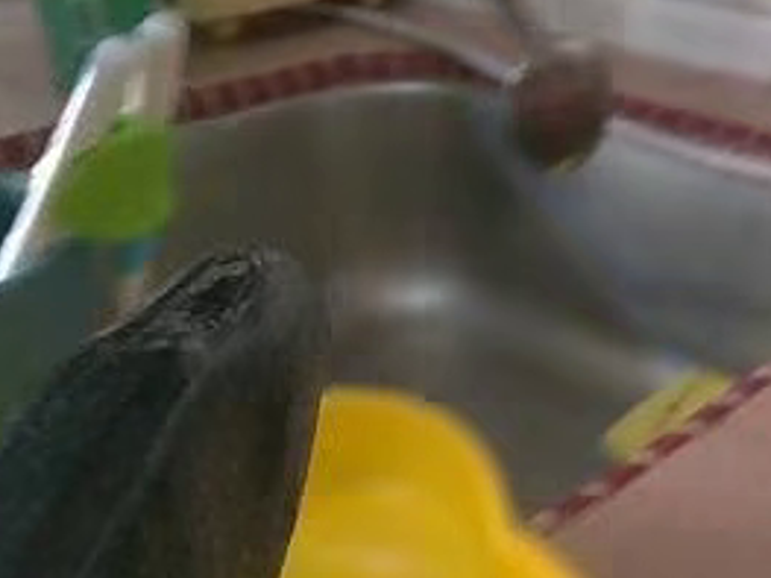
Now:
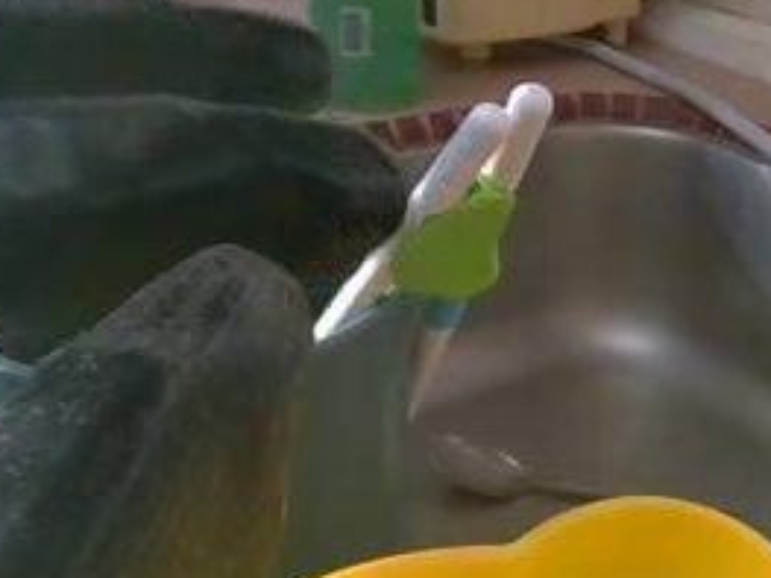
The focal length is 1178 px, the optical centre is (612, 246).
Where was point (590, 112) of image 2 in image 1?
[345, 75]
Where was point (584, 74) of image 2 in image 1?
[336, 39]
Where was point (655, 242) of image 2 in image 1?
[430, 193]
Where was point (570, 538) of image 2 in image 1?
hidden
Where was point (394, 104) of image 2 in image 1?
hidden
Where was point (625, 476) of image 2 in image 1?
hidden
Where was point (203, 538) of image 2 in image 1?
on the gripper
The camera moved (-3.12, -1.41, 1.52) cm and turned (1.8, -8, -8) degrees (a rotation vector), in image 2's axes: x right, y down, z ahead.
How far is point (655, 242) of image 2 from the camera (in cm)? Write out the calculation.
Same point in image 1: (430, 193)
Lens distortion: small
Without the rotation = (430, 193) rotated by (-1.8, 8, 8) degrees = (602, 217)
Parallax in x = 602 - 655 = -53 px
Pixels from centre = 602 - 612 = -10 px
Depth = (focal length · move right - pixels from centre · move ahead) / parallax = (1178 · (-3.12) - (-10) · 1.52) / (-53) = (-3675.36 - (-15.2)) / (-53) = -3660.16 / (-53) = 69.1 cm
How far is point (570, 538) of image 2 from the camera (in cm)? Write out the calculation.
Same point in image 1: hidden, so can't triangulate
Estimated depth ≈ 19.2 cm
